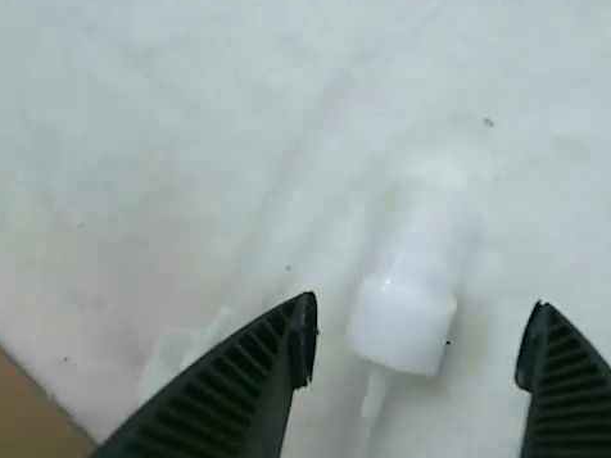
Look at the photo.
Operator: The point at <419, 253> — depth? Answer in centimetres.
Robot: 15.0 cm.
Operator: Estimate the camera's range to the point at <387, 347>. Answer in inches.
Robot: 5.8 in.
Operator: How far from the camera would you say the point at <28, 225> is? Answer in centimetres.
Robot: 18.5 cm.
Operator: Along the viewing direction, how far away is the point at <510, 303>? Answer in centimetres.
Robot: 14.6 cm.
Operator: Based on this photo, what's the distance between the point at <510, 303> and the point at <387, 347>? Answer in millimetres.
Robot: 34 mm.
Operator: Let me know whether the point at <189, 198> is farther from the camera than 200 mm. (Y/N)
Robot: N.
